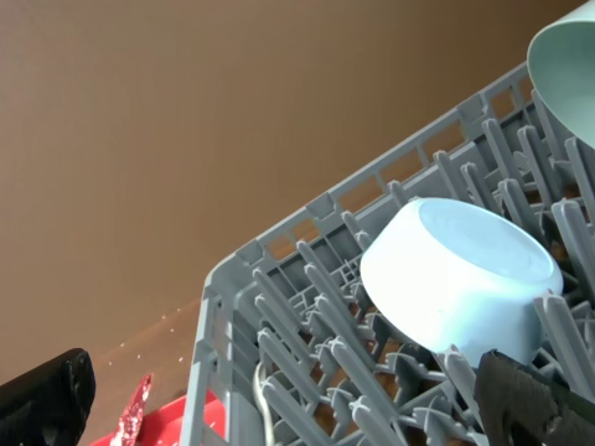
Which is further into the scene, the spot at pixel (166, 180) or the spot at pixel (543, 109)?
a. the spot at pixel (543, 109) b. the spot at pixel (166, 180)

b. the spot at pixel (166, 180)

Give me the depth of the spot at pixel (526, 399).
a. 3.9 cm b. 10.9 cm c. 5.5 cm d. 7.8 cm

d. 7.8 cm

Camera-to-spot at pixel (252, 347) range?
a. 41.2 cm b. 24.1 cm

a. 41.2 cm

How far back from the lens is the spot at pixel (370, 19)?
a. 24.4 cm b. 52.9 cm

b. 52.9 cm

How far does the camera sit from the spot at pixel (363, 315)?
a. 127.9 cm b. 39.0 cm c. 21.5 cm d. 70.6 cm

b. 39.0 cm

Taking depth into account, what's the distance between the spot at pixel (166, 180) and the spot at pixel (252, 347)?
a. 15.6 cm b. 7.8 cm c. 31.0 cm d. 3.9 cm

c. 31.0 cm

Could you estimate how far the spot at pixel (296, 387) is from the camera?
a. 15.7 cm b. 32.6 cm

b. 32.6 cm

